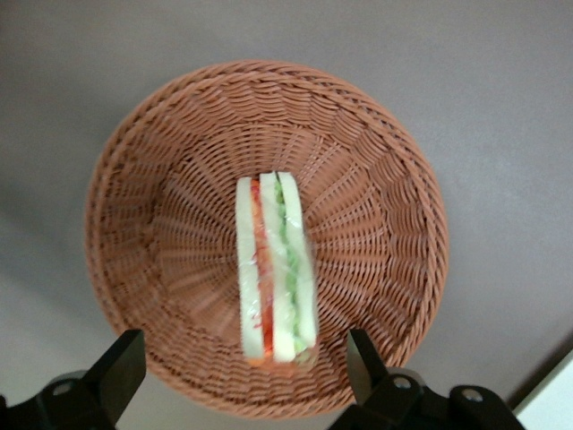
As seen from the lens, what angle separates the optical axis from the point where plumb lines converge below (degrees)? 14 degrees
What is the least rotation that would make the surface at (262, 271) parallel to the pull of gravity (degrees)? 39 degrees
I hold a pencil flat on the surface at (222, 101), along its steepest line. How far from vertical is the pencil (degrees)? 33 degrees
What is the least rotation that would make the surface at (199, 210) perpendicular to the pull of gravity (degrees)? 3 degrees
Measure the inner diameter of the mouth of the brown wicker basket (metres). 0.272 m
